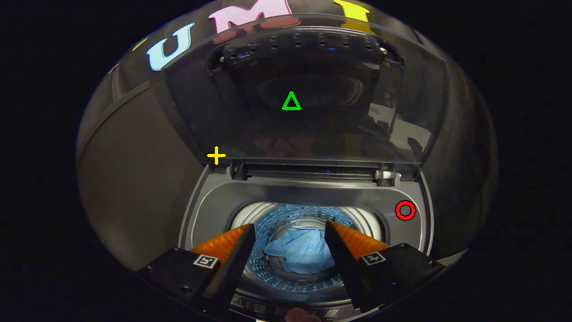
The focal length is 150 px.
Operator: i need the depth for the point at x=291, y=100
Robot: about 14.0 centimetres
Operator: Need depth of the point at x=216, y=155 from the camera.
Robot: about 22.7 centimetres
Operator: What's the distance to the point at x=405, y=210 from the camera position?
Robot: about 16.8 centimetres
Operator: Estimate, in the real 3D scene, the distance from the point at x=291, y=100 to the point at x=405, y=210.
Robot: about 24.4 centimetres
